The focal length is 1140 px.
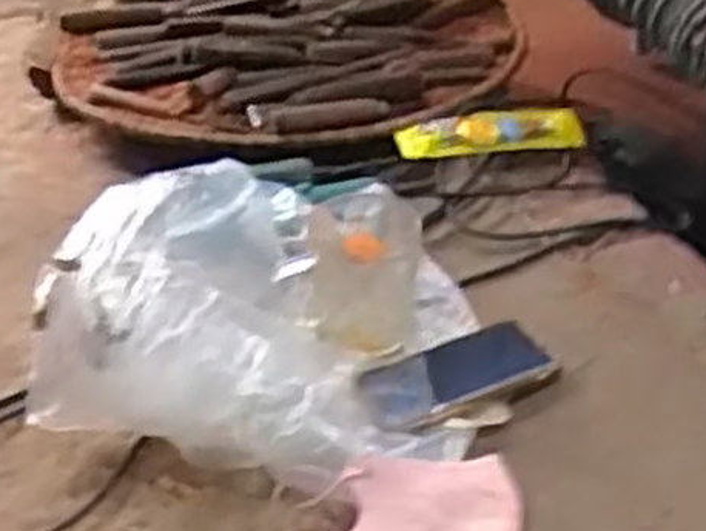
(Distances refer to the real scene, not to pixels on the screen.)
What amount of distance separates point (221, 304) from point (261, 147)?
11.09 inches

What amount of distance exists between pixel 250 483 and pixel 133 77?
54.7 cm

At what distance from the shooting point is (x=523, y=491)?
74.3 cm

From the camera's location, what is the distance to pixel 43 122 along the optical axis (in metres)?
1.241

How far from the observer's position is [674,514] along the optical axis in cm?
70.4

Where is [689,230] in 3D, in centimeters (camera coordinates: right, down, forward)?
(29.1, -3.0, 97.0)

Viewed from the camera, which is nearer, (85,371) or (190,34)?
(85,371)

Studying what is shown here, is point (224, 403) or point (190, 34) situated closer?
point (224, 403)

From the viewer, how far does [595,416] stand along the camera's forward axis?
0.785 m

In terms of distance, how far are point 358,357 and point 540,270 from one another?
0.176m

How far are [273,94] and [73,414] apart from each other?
41.5cm

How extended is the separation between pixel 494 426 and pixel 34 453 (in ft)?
1.072

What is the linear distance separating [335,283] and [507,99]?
1.032ft

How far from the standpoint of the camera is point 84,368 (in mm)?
787

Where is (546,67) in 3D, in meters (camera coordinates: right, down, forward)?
(0.262, -0.268, 1.530)

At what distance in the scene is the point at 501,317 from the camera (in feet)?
2.868

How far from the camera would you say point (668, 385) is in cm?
78.2

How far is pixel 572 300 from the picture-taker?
2.866 feet

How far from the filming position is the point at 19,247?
1.064 meters

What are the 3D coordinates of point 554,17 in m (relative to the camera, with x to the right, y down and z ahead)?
(0.261, -0.321, 1.469)

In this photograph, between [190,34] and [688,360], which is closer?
[688,360]
